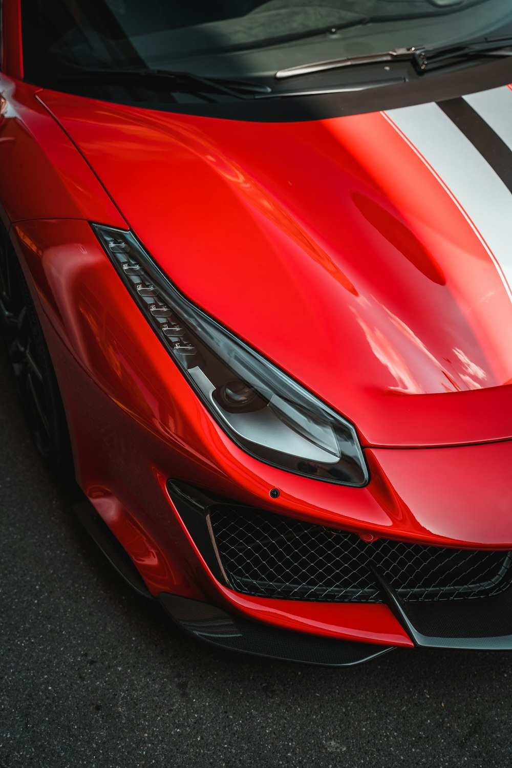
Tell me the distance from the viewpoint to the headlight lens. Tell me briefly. The headlight lens sits about 6.9 feet away.
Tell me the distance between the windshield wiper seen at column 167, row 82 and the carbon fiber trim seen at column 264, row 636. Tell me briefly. They're about 4.5 feet apart.
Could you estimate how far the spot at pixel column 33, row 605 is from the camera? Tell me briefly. Maybe 8.1 feet.
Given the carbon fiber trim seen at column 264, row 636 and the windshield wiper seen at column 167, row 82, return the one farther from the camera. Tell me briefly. The windshield wiper is more distant.
